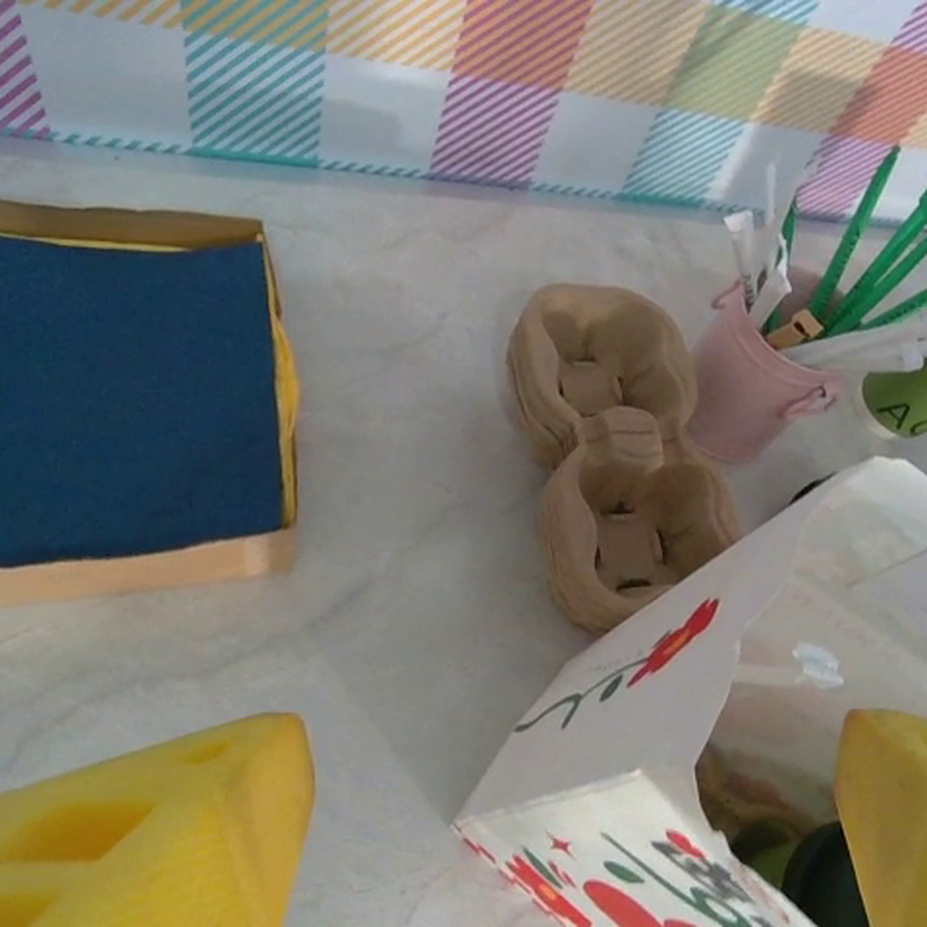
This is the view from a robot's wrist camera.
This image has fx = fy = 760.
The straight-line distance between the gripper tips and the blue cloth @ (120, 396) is thirty-nine centimetres.
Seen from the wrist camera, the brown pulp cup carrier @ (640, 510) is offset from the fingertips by four centimetres right.
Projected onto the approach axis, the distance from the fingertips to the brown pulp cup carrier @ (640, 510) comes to thirty-three centimetres.
